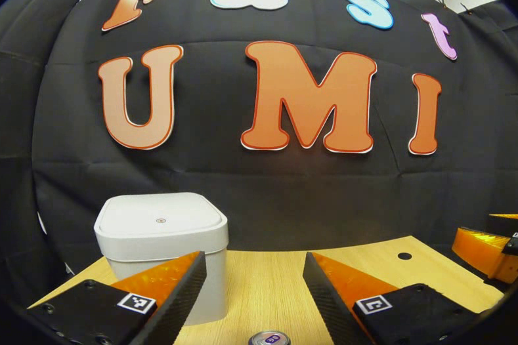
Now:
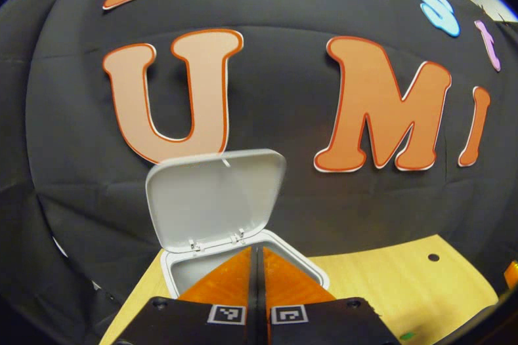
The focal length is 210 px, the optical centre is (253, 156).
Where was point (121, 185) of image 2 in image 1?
[100, 165]
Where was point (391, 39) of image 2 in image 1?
[308, 38]
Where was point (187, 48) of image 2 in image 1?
[150, 58]
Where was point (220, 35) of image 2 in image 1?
[170, 49]
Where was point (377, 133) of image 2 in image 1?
[296, 115]
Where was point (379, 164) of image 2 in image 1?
[305, 144]
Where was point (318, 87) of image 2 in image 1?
[240, 81]
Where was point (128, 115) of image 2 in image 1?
[110, 109]
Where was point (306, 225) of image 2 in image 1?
[246, 206]
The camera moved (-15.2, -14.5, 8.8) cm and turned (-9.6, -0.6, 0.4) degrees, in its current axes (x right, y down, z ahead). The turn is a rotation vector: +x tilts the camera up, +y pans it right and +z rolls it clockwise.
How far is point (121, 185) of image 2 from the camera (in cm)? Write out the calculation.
Match in image 1: (100, 165)
Lens distortion: too large to triangulate
Depth ≈ 45.8 cm
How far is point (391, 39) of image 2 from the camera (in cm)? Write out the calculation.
Match in image 1: (308, 38)
Lens distortion: too large to triangulate
Depth ≈ 32.1 cm
